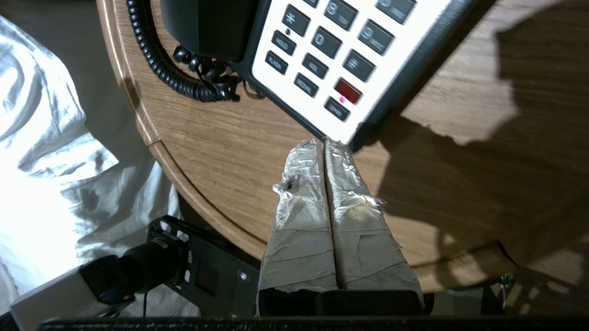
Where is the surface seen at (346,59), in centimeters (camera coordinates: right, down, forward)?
(2.5, -5.0, 13.9)

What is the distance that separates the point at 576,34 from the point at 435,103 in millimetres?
60

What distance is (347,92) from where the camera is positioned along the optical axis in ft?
0.484

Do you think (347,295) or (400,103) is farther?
(400,103)

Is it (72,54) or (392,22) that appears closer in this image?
(392,22)

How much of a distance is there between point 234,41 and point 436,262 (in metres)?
0.188

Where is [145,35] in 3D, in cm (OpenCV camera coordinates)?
(-12.5, -11.0, 24.7)

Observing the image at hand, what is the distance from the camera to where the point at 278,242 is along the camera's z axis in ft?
0.266

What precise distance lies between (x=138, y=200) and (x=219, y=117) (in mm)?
530

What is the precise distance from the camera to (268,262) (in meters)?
0.076

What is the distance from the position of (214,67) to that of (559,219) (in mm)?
213

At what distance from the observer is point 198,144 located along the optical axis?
0.924ft

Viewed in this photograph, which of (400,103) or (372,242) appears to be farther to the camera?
(400,103)

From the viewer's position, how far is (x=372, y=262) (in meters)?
0.075

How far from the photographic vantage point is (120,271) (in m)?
0.489

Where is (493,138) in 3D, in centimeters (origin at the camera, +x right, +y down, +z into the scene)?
(10.4, -1.4, 15.1)

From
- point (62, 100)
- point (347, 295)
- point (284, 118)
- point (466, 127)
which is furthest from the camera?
point (62, 100)

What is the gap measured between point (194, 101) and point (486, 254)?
250mm

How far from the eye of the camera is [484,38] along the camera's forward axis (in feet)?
0.451

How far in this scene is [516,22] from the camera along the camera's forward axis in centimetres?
12.9

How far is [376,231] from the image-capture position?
0.272 ft

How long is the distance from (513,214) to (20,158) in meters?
0.673

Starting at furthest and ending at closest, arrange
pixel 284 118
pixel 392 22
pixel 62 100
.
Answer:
pixel 62 100 > pixel 284 118 > pixel 392 22
